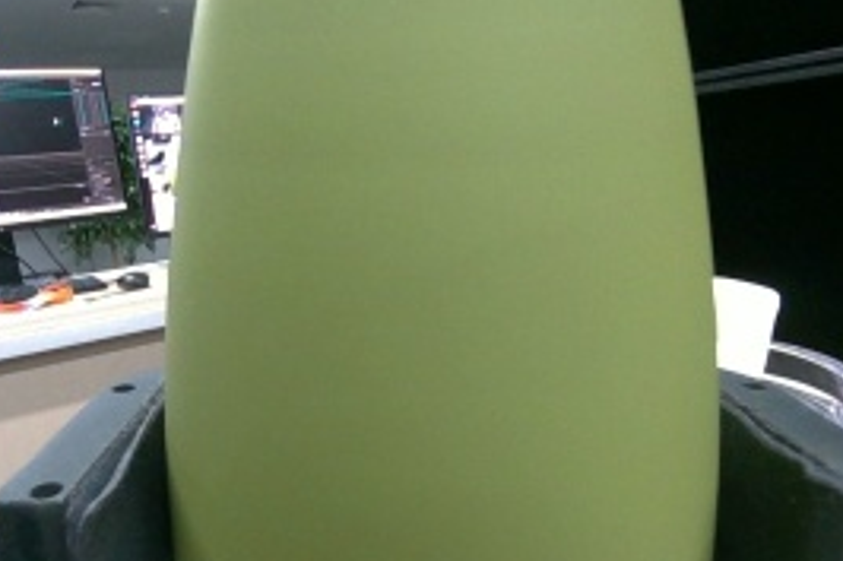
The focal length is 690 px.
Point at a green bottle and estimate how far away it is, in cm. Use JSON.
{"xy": [445, 375], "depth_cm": 6.1}
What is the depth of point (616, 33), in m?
0.061
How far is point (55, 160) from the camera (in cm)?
161.1
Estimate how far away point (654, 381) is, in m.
0.066
